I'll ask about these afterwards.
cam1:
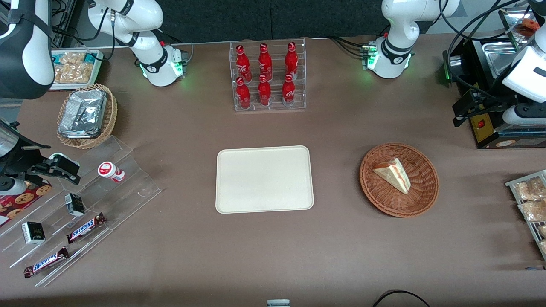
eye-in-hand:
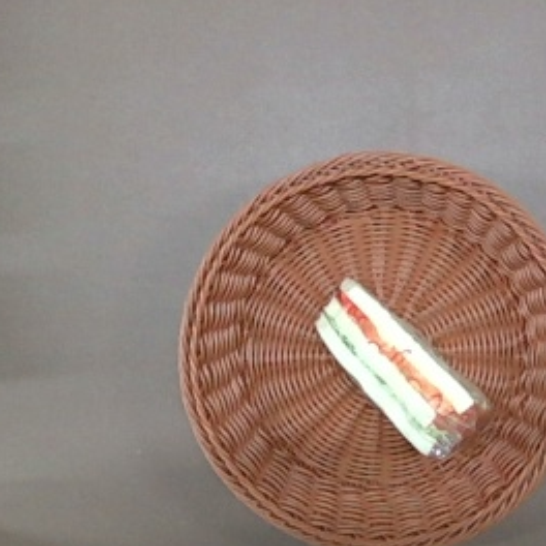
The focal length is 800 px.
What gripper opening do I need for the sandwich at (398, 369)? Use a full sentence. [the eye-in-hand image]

Measured across, the sandwich at (398, 369) comes to 5 cm.

